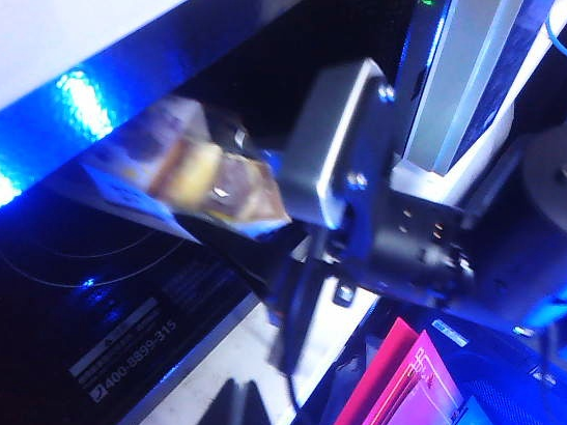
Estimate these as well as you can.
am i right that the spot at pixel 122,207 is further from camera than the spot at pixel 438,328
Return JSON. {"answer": false}
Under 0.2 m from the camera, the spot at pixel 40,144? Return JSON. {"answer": true}
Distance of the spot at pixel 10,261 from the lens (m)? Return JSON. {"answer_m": 0.321}
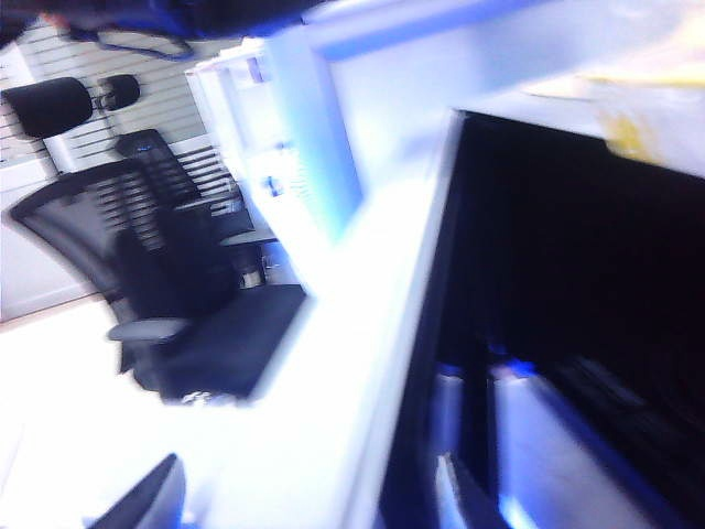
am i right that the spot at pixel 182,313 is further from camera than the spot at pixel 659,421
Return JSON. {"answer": true}
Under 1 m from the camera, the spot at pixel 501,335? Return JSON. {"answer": true}
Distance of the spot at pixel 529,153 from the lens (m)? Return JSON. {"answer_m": 0.313}
